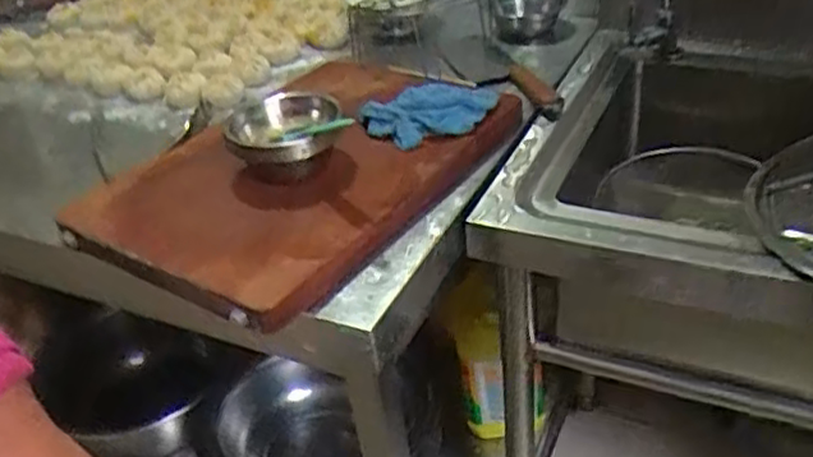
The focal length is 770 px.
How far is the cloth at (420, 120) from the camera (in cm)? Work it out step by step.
Edge pixels: (365, 130), (499, 93)
Real size ≈ 17.1 cm
Size in pixels = √((499 − 365)² + (130 − 93)²) = 139 px
Depth = focal length × real size / size in pixels = 770 × 17.1 / 139 = 94.7 cm
